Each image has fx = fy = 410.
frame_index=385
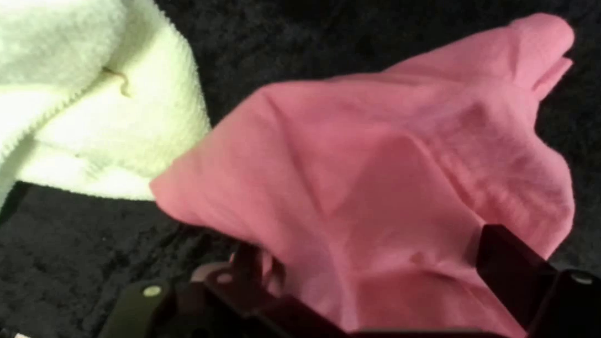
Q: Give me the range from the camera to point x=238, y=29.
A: approximately 6.3 inches
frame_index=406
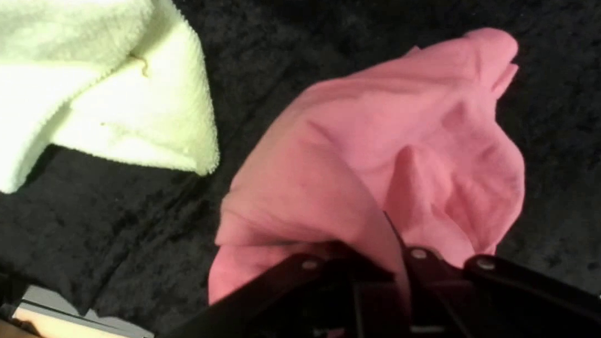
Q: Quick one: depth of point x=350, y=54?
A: approximately 8.0 inches
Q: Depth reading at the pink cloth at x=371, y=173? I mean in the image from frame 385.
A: approximately 6.2 inches
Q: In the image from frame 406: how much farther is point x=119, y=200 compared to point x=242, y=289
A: approximately 4.4 inches
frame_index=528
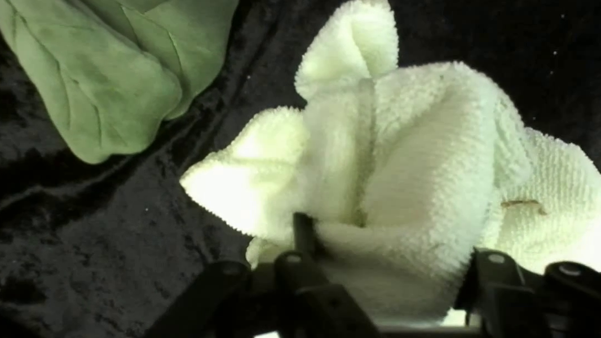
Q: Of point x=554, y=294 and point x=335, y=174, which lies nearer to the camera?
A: point x=554, y=294
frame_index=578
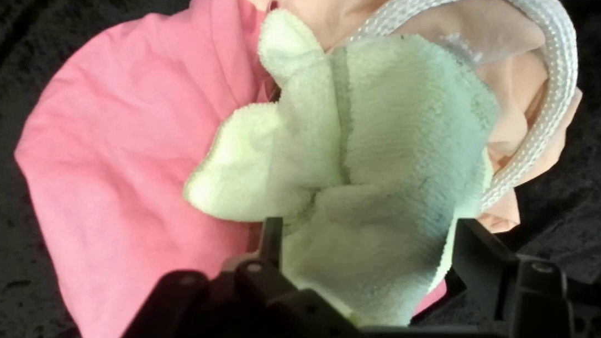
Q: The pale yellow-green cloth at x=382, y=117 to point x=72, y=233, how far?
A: approximately 7.2 inches
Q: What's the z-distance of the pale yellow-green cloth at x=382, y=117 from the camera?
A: approximately 6.4 inches
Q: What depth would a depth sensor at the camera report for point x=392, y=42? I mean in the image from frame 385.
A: approximately 6.7 inches
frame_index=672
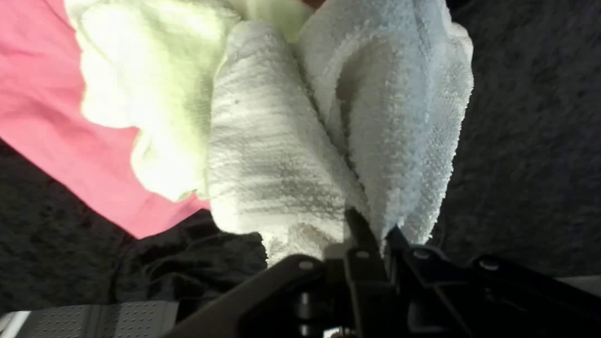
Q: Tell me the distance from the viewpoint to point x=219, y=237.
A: approximately 20.3 inches
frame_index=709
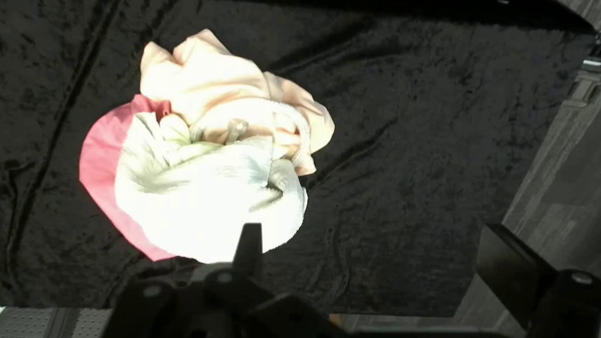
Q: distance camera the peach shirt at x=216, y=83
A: approximately 18.7 inches
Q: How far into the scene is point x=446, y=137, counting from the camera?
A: approximately 24.1 inches
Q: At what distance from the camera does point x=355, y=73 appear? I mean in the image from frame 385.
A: approximately 6.8 inches
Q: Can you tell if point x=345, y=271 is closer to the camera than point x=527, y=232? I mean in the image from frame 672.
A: yes
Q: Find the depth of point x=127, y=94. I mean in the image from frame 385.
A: approximately 5.6 inches
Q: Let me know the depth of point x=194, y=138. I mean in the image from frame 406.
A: approximately 7.6 inches
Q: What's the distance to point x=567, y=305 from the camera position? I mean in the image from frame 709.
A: approximately 3.7 inches
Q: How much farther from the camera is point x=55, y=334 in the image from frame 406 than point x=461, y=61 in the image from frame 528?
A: 18.8 inches
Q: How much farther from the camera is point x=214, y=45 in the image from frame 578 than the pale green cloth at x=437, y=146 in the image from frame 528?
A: 4.2 inches
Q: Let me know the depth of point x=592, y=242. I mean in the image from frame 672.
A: approximately 21.5 inches
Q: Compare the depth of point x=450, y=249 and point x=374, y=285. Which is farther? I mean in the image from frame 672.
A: point x=450, y=249
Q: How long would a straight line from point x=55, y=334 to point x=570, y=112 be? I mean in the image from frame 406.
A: approximately 29.7 inches
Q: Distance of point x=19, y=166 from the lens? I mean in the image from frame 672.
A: approximately 17.2 inches
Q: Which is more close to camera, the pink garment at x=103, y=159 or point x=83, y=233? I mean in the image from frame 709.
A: the pink garment at x=103, y=159
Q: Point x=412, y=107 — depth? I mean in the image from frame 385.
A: approximately 5.9 inches
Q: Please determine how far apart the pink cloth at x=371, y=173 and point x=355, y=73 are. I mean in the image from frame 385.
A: approximately 1.7 inches
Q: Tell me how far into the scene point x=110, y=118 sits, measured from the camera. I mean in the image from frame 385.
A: approximately 5.6 inches
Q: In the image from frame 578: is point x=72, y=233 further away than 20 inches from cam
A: no
